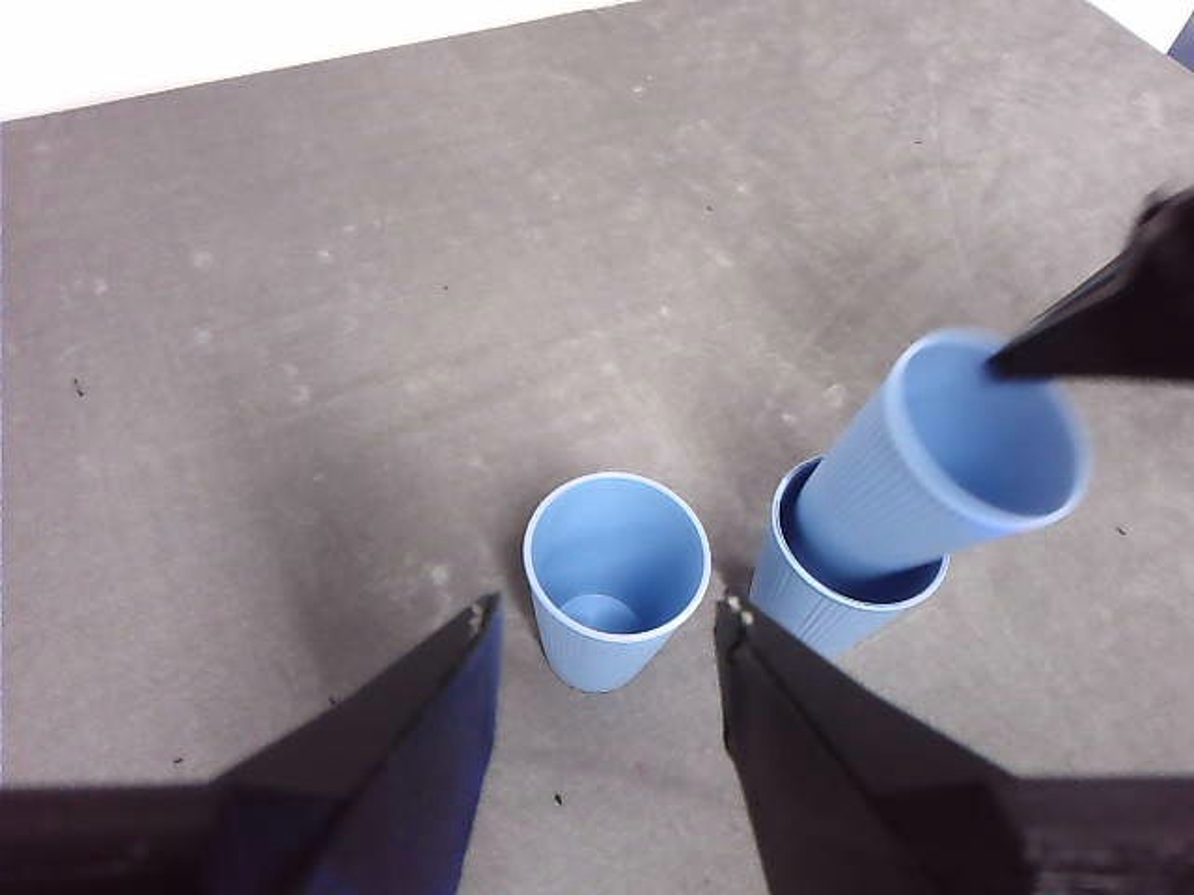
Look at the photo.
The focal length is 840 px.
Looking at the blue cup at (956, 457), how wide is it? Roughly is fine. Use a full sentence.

The span of the blue cup at (956, 457) from edge to edge is 3 in.

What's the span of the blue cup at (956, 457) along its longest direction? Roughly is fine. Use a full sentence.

End to end, the blue cup at (956, 457) spans about 5 in.

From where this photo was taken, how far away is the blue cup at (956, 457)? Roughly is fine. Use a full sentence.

Looking through the camera, the blue cup at (956, 457) is about 15 in away.

